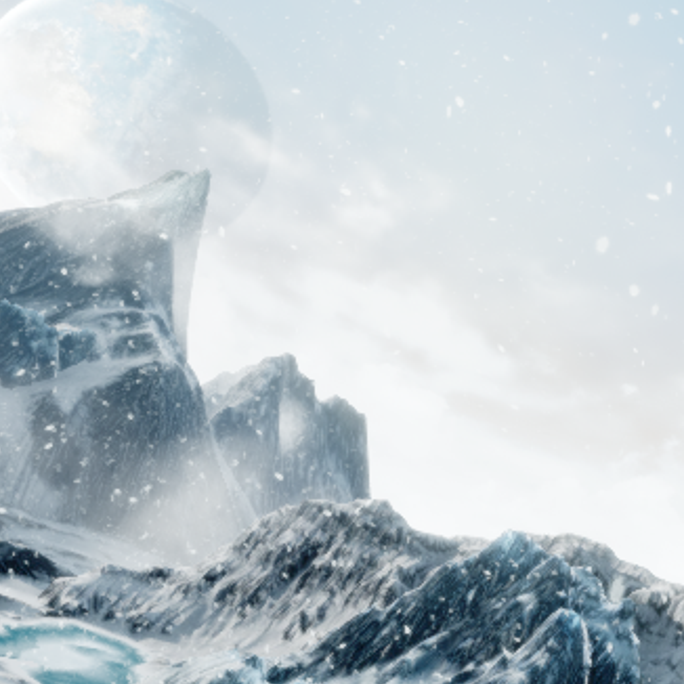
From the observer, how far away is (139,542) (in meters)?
39.3

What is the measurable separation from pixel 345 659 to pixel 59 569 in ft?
37.6

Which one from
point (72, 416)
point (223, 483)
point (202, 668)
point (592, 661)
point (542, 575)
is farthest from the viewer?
point (223, 483)

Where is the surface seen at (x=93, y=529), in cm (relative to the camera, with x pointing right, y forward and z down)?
(-1226, 3820, 931)

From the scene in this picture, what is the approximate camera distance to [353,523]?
71.8 feet

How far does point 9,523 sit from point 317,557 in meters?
15.8

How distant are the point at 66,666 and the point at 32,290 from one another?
46714mm

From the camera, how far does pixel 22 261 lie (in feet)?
192

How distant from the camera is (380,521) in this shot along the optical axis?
71.8 ft

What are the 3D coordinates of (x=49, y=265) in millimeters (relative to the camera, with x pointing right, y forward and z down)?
(-23557, 59648, -6757)

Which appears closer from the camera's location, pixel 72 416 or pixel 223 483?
pixel 72 416

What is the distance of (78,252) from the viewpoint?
6187 centimetres

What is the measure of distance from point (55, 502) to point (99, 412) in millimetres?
6561

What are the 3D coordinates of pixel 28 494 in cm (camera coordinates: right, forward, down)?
(-1482, 3667, 710)

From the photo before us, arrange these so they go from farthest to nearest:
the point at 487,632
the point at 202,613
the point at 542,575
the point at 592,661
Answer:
1. the point at 202,613
2. the point at 542,575
3. the point at 487,632
4. the point at 592,661

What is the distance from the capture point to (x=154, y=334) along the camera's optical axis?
5277 centimetres

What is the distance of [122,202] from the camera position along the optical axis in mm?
69985

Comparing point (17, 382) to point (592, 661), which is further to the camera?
point (17, 382)

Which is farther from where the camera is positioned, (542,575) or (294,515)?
(294,515)

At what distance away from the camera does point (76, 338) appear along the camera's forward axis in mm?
47201

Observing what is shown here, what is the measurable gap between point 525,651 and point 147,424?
3330 cm

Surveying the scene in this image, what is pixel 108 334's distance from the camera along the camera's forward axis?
5120 centimetres

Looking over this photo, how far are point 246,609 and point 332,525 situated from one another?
3428 millimetres
